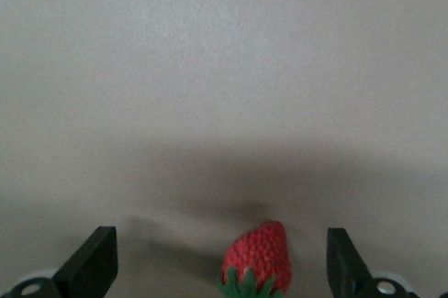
Question: Where is the strawberry left-right relative to the gripper fingers, and how far? Measure in centimeters.
Answer: 1.5 centimeters to the right

Question: In the wrist-mounted camera's picture, how far above or below the tool's aim does the strawberry appear? Measure in centimeters.
Answer: 0.8 centimeters down

